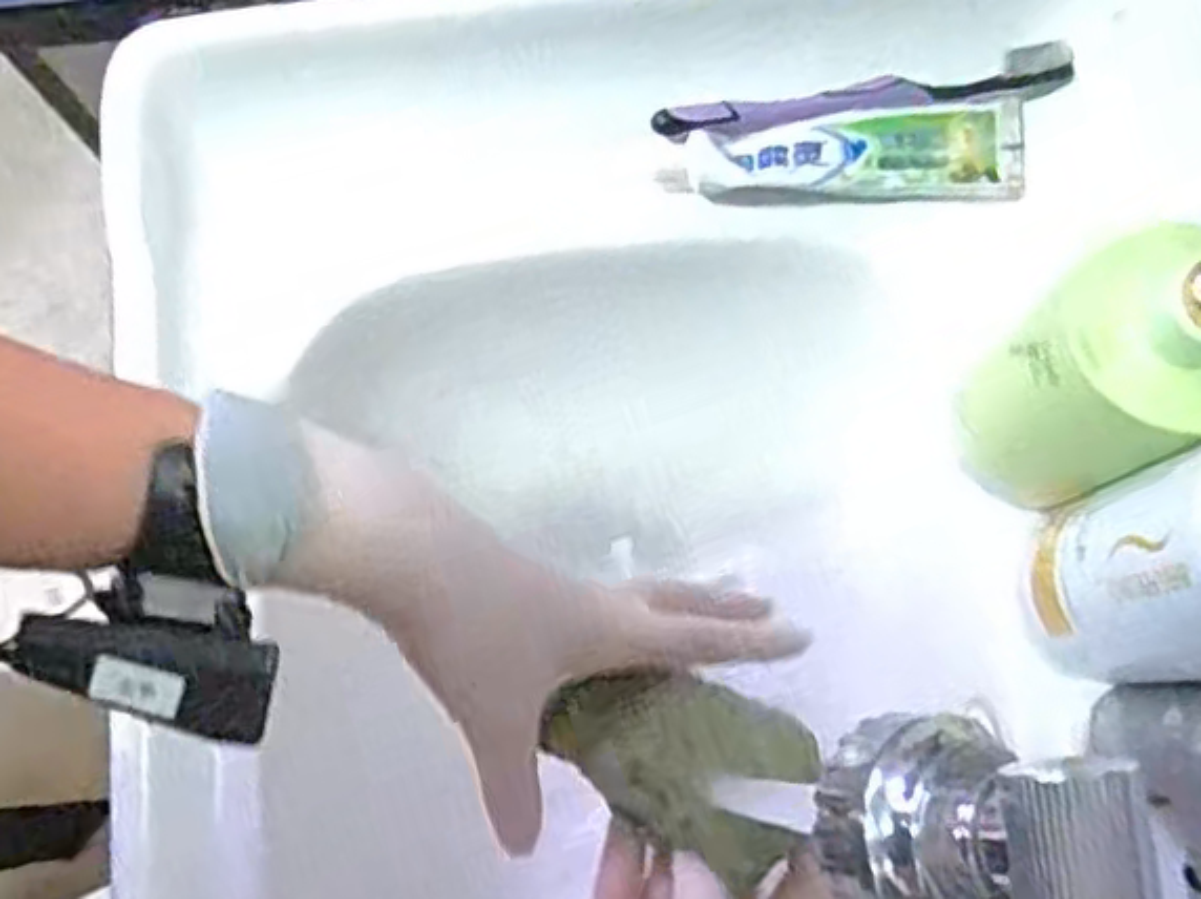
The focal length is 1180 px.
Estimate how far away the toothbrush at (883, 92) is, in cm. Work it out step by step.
Opposite edges: (653, 132), (1074, 59)
Physical size across the view ≈ 18.9 cm
Size in the image = sqrt((1074 - 653)^2 + (132 - 59)^2) = 427 px
Depth = focal length * physical size / size in the image = 1180 * 18.9 / 427 = 52.2 cm
